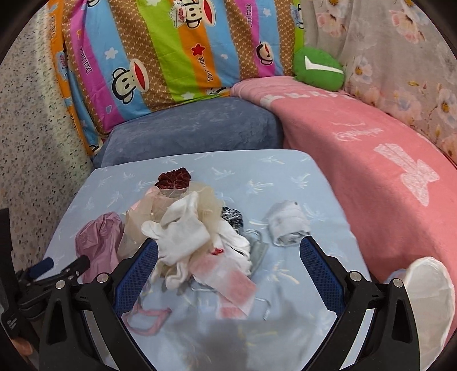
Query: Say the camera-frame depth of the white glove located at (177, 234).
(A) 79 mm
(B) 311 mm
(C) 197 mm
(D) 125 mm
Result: C
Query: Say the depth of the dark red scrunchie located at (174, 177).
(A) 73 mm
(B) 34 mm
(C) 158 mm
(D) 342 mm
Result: D
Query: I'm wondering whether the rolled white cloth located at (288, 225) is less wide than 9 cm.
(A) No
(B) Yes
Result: B
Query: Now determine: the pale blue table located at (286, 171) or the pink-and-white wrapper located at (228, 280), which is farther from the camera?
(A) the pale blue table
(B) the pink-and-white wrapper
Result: A
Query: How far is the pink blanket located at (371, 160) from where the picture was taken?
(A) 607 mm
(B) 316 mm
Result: B
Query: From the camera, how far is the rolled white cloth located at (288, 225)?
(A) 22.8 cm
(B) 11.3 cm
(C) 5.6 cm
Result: A
